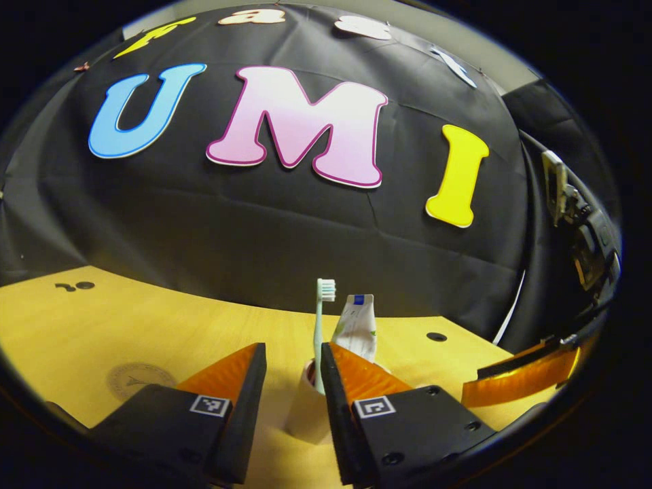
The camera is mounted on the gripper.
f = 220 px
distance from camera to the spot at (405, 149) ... 430 mm
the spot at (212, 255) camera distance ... 411 mm
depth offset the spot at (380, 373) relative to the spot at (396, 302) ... -413 mm
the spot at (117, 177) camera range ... 297 mm
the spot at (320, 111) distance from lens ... 376 mm
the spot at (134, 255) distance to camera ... 371 mm
